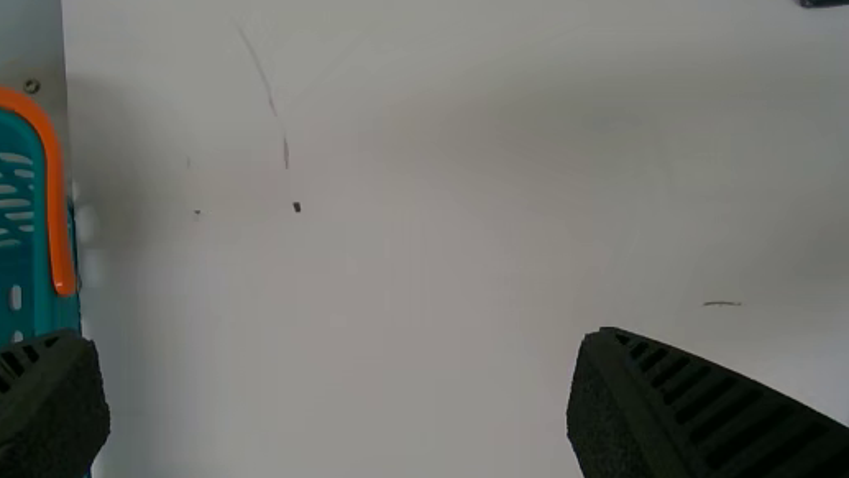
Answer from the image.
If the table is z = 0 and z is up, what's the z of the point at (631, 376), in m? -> 0.261 m
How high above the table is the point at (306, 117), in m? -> 0.000 m
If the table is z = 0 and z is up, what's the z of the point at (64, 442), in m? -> 0.256 m
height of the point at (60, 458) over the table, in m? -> 0.256 m
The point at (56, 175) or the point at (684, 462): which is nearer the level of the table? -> the point at (56, 175)
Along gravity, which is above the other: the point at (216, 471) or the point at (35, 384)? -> the point at (35, 384)
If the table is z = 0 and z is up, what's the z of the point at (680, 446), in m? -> 0.273 m
